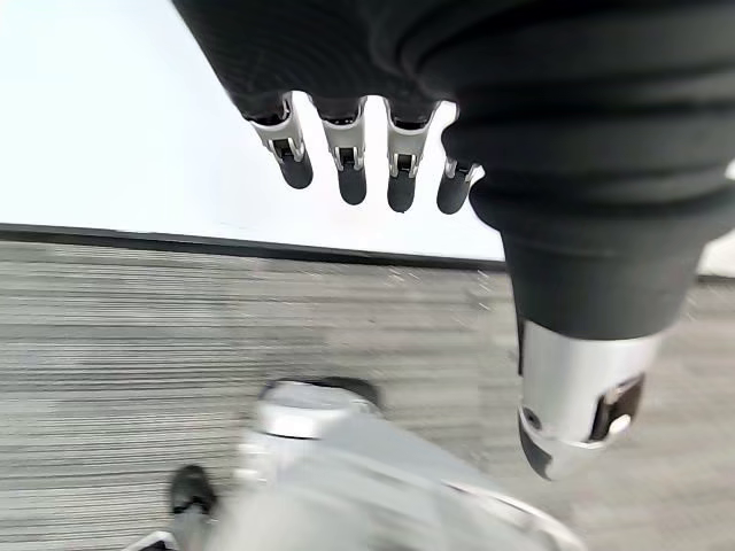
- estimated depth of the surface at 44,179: 45.8 centimetres
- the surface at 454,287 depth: 69.0 centimetres
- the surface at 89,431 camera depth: 52.9 centimetres
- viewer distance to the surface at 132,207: 52.1 centimetres
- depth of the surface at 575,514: 64.0 centimetres
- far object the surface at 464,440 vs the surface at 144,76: the surface at 464,440
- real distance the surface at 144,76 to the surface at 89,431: 49.2 centimetres
